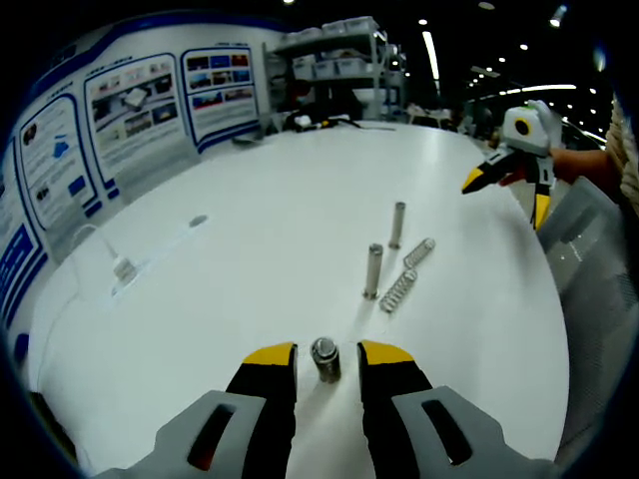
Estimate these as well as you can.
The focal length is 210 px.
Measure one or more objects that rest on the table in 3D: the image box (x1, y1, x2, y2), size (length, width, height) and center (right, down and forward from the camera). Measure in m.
1. metal cylinder: [311, 337, 340, 383], [0.014, 0.013, 0.057], [0.005, 0.080, 0.117] m
2. metal cylinder: [363, 243, 383, 299], [0.012, 0.008, 0.057], [0.046, 0.031, 0.176] m

